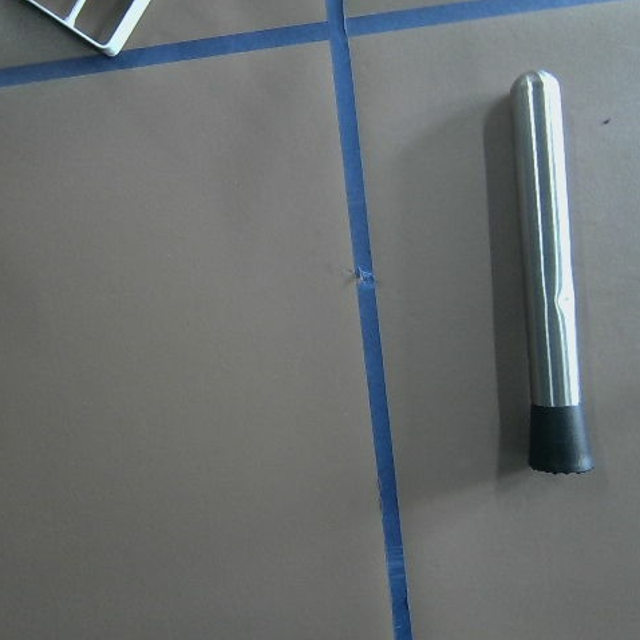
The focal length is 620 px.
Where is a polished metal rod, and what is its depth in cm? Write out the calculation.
Pixel: (558, 429)
Opposite edges: (541, 71), (562, 472)
Size in the image = √((562 − 541)² + (472 − 71)²) = 402 px
True size ≈ 20.7 cm
Distance from the camera = focal length × true size ÷ size in the image = 620 × 20.7 ÷ 402 = 31.9 cm
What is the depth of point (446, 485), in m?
0.35
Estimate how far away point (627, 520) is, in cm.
35.0
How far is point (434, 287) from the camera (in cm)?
34.4
